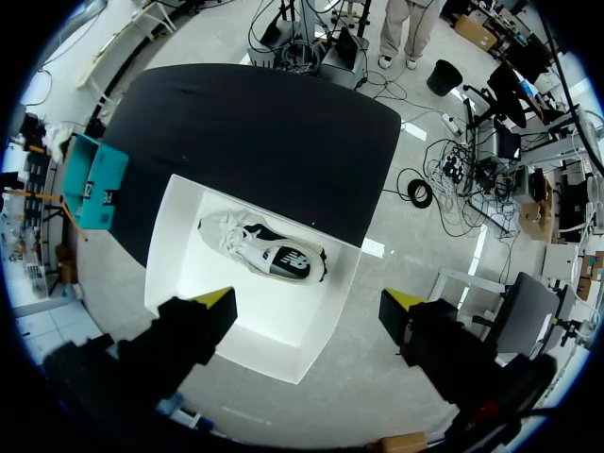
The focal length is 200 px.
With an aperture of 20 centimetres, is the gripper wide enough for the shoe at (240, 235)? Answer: Yep
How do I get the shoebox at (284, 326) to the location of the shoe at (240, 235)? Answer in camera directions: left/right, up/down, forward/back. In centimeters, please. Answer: Left: 7.5 centimetres; up: 22.9 centimetres; back: 7.0 centimetres
